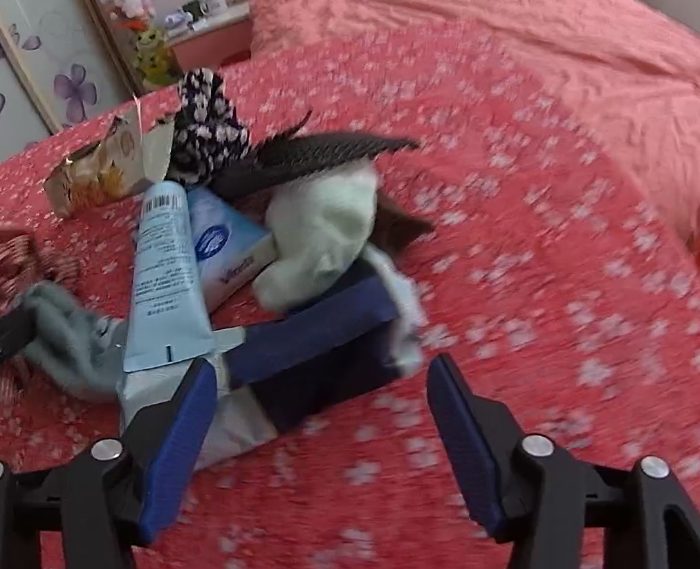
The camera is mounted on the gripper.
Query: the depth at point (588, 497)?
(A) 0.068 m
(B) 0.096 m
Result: A
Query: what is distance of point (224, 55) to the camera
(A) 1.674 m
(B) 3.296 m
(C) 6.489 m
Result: A
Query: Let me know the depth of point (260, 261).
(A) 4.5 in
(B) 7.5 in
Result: B
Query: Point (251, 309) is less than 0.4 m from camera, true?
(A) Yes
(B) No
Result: A
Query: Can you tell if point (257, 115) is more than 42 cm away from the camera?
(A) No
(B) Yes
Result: A
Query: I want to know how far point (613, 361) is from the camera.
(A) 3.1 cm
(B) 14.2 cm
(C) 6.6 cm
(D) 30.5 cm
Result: B
